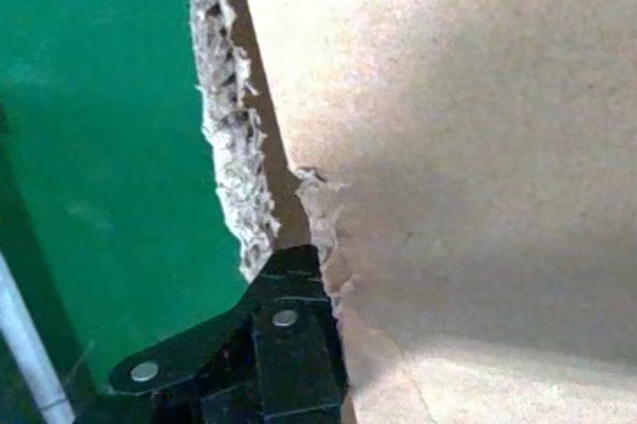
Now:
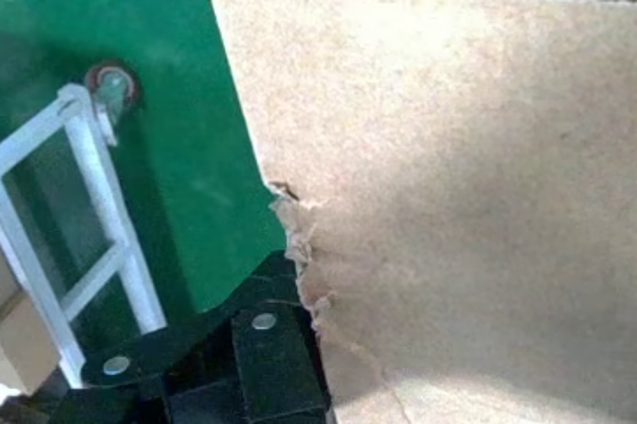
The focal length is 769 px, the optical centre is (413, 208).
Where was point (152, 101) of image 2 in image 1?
[16, 125]
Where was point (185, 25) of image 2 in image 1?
[50, 43]
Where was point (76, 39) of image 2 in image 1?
out of view
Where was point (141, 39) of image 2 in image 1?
out of view
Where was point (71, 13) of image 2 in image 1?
out of view
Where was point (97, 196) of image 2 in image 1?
out of view
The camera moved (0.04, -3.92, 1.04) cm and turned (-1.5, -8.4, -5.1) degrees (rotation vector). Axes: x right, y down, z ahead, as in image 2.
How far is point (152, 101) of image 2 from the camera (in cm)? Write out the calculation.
In image 1: (16, 125)
Lens distortion: small
Without the rotation = (16, 125) rotated by (1.5, 8.4, 5.1) degrees = (157, 82)
Disparity in y = 82 - 101 = -19 px
Pixels from centre = 82 - 208 = -126 px
Depth = (focal length * move down - pixels from centre * move ahead) / disparity = (769 * (-3.92) - (-126) * 1.04) / (-19) = (-3014.48 - (-131.04)) / (-19) = -2883.44 / (-19) = 151.8 cm
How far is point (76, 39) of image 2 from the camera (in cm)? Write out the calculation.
In image 1: out of view, so can't triangulate
Depth ~ 147.4 cm
